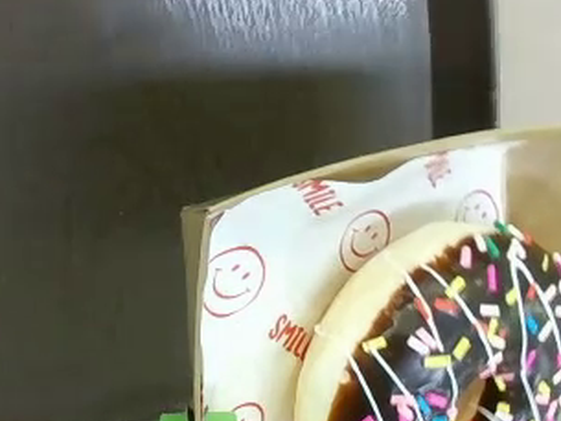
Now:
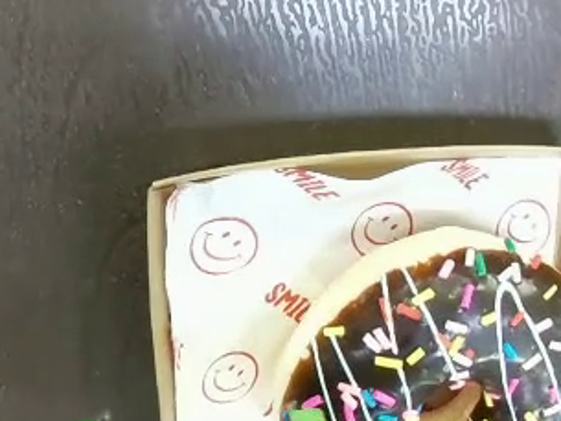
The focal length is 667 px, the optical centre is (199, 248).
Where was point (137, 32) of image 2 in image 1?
[90, 8]
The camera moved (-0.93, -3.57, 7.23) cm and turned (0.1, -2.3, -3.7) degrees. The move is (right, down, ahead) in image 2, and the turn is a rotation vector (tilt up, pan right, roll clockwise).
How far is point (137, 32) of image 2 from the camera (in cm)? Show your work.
Same point in image 1: (90, 8)
Lens distortion: too large to triangulate
Depth by eye ≈ 16.6 cm
